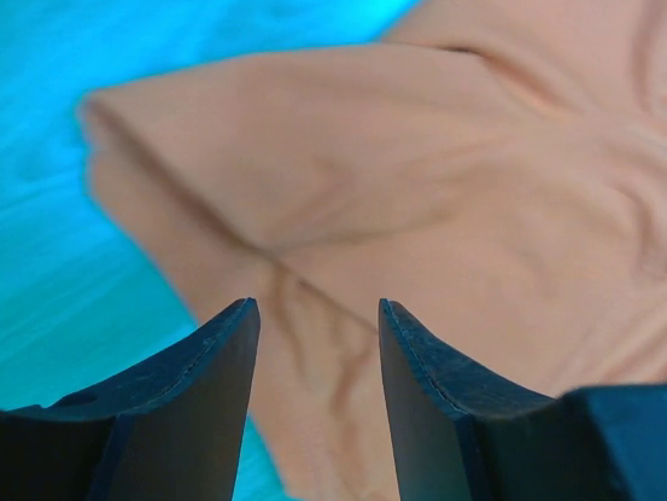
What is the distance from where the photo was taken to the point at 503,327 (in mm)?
248

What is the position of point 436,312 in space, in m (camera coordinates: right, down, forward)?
(0.051, 0.031, 0.236)

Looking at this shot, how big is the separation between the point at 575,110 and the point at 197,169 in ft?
0.58

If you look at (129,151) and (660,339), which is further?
(660,339)

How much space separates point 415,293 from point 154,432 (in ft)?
0.58

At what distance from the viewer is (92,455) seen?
2.00 inches

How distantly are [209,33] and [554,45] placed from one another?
153mm

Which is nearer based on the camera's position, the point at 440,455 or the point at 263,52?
the point at 440,455

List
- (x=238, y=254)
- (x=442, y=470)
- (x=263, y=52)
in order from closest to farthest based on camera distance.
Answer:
(x=442, y=470) < (x=263, y=52) < (x=238, y=254)

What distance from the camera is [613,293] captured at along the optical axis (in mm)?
256

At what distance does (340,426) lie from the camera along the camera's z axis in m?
0.24

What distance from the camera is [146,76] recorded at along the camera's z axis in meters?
0.19

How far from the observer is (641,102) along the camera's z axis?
229 mm

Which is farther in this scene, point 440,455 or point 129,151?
point 129,151

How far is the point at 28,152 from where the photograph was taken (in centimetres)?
18.8

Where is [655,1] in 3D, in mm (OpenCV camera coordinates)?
(150, -115, 217)

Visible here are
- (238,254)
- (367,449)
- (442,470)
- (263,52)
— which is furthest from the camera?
(367,449)

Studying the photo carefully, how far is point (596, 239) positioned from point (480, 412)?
0.727ft

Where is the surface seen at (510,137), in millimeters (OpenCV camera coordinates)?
(84, -53, 222)

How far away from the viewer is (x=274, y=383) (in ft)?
0.73

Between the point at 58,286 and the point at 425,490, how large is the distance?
185 mm

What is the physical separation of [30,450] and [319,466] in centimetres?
22.6

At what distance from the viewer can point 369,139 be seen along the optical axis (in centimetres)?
20.3
